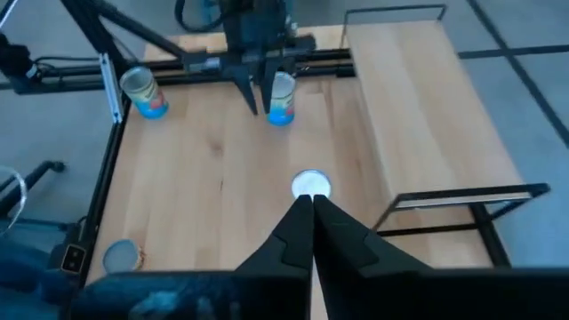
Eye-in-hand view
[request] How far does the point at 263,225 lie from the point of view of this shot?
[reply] Depth: 54.6 centimetres.
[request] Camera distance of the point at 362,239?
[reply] It's 6.8 centimetres away.
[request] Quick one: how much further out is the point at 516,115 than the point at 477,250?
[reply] 113.6 centimetres farther.
